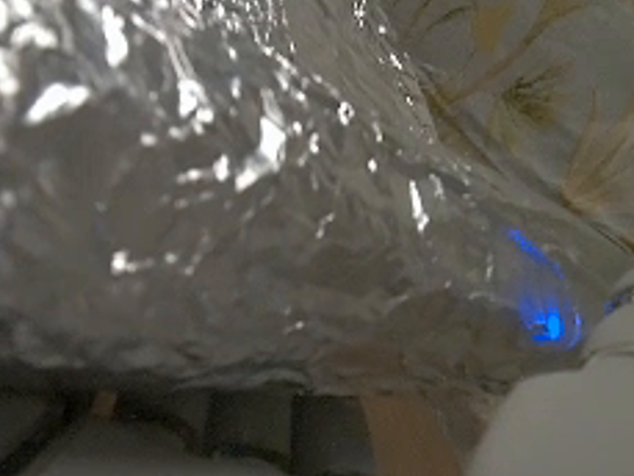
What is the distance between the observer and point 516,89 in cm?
54.2

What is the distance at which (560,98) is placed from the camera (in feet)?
1.688

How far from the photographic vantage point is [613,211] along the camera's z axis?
46.3cm

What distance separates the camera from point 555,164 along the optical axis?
1.649 feet

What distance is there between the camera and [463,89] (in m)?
0.583

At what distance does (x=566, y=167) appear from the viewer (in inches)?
19.49

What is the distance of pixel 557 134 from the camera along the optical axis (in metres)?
0.508
